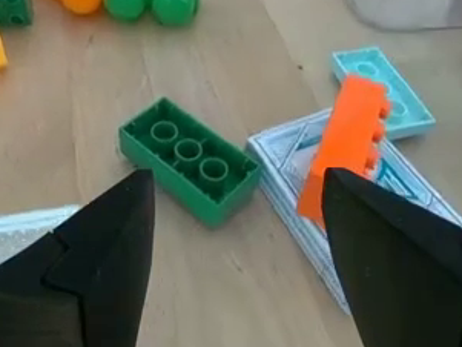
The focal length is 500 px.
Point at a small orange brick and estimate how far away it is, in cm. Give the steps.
Location: (353, 145)
Endpoints: (320, 144), (376, 166)
Span in pixels = √((376 − 320)² + (166 − 144)²) = 60 px
True span ≈ 2.5 cm
Distance = focal length × true span ÷ span in pixels = 500 × 2.5 ÷ 60 = 20.8 cm
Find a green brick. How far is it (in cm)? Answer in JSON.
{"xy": [188, 160], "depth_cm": 22.9}
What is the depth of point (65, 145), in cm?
26.0
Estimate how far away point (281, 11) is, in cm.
35.2
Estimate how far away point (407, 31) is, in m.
0.343
